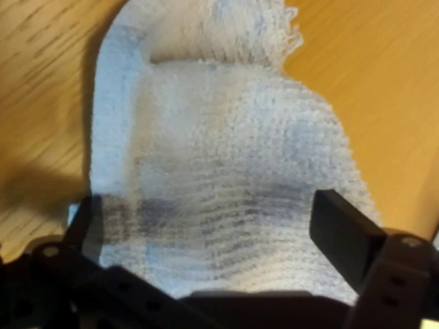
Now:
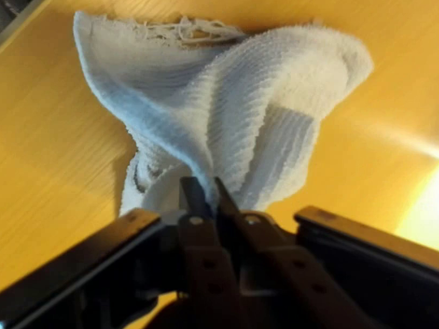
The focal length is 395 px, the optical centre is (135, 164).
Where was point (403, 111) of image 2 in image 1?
hidden
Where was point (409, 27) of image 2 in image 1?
[394, 147]
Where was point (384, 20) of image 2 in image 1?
[374, 139]
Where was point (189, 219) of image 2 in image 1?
on the gripper
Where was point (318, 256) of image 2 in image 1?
on the gripper
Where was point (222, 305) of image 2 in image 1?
on the gripper
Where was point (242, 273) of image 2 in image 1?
on the gripper
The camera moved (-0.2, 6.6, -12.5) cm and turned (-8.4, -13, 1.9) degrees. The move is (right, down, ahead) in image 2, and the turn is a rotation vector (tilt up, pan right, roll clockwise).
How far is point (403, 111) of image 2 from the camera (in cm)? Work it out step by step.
Match in image 1: hidden, so can't triangulate
Depth by eye ≈ 41.0 cm
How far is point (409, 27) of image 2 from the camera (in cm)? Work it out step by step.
Match in image 1: (394, 147)
Lens distortion: small
With the camera's turn undone = (394, 147) rotated by (8.4, 13, -1.9) degrees = (554, 66)
Shift in x = 554 − 409 = 145 px
Pixels from centre = 554 − 135 = 419 px
Depth = (focal length × move right − pixels from centre × move ahead) / shift = (395 × (-0.2) − 419 × (-12.5)) / 145 = (-79 − (-5237.5)) / 145 = 5158.5 / 145 = 35.6 cm
